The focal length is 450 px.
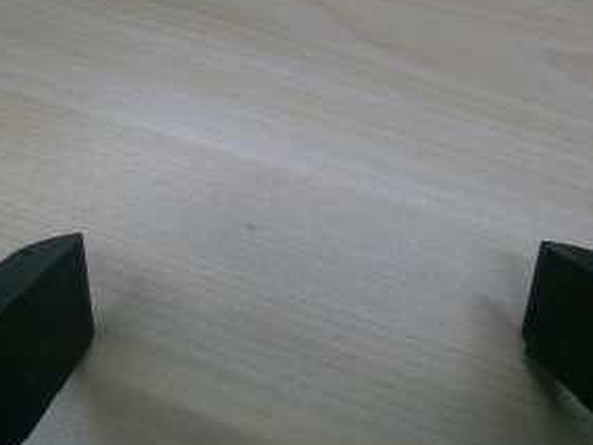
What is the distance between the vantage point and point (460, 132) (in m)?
0.10

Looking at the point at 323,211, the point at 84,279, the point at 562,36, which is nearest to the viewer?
the point at 84,279

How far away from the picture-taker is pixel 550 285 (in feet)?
0.23

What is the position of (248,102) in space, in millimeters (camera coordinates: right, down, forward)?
(-11, -28, 105)

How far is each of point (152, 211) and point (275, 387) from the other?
0.04 meters

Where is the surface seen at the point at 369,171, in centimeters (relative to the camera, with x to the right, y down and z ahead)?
(1.5, -1.1, 9.8)

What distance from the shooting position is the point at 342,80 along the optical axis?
110 mm

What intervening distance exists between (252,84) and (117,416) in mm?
77

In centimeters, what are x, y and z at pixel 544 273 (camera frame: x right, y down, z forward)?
(3.7, 0.8, 7.1)

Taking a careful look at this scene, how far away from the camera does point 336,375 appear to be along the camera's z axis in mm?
77

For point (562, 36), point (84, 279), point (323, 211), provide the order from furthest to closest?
1. point (562, 36)
2. point (323, 211)
3. point (84, 279)

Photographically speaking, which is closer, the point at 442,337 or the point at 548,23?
the point at 442,337

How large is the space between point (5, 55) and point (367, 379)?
0.11 m

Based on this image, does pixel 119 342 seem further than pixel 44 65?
No

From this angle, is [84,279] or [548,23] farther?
[548,23]

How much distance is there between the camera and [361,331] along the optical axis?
0.266ft

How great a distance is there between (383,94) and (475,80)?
2.4 cm

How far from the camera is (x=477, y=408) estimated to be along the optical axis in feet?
0.25

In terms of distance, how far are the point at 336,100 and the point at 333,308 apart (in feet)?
0.17

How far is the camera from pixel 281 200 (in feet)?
0.30

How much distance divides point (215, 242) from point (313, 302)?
2.2 centimetres

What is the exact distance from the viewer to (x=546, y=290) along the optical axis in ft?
0.23

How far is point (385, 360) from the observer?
7.9cm
